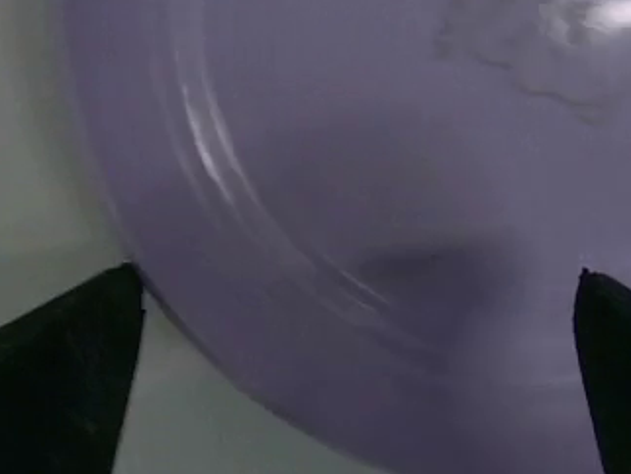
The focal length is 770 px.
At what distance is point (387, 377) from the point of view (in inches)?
6.90

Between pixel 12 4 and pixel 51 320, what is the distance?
0.229 feet

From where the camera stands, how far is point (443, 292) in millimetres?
172

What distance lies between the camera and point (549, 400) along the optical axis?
0.178 m

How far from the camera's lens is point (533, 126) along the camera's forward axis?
164 millimetres

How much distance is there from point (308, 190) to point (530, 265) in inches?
2.09

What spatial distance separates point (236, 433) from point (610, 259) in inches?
3.69

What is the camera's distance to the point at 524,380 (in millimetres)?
177

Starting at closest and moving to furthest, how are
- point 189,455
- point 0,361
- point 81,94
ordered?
point 0,361 → point 81,94 → point 189,455

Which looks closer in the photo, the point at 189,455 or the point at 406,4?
the point at 406,4

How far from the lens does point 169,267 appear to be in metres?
0.166

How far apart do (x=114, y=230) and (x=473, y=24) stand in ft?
0.283

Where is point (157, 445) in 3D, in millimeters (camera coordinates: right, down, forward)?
(-34, 46, 176)

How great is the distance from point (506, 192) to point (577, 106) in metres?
0.025

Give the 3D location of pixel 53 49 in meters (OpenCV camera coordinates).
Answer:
(-0.051, -0.037, 0.154)

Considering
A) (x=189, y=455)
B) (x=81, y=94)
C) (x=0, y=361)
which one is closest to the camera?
(x=0, y=361)

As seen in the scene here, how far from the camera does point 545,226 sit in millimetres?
170

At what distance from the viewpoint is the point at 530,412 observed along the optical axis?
0.178 m

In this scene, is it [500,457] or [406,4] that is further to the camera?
[500,457]

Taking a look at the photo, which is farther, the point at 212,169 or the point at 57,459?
the point at 212,169

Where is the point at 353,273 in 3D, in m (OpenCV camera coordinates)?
(0.009, 0.008, 0.169)

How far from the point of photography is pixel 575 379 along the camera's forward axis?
17.8cm
